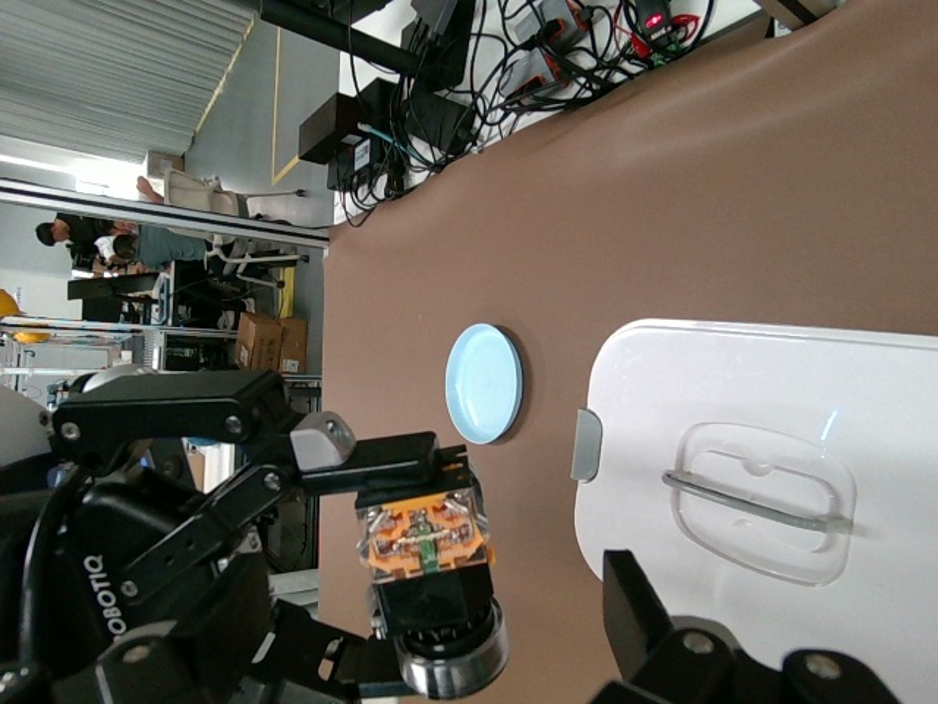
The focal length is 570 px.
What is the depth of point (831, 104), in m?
0.497
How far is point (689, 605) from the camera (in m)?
0.429
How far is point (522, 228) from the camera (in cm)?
83.6
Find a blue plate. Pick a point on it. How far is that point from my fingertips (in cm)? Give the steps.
Where the fingertips would meet: at (435, 561), depth ≈ 16.4 cm
Blue plate: at (484, 367), depth ≈ 88.3 cm
Forward = object depth − fingertip depth = 88.3 − 16.4 = 71.9 cm
Right of the fingertips ≈ 2.9 cm
Down from the fingertips ≈ -3.9 cm
Distance = √(forward² + right² + down²) = √(71.9² + 2.9² + (-3.9)²) = 72.1 cm
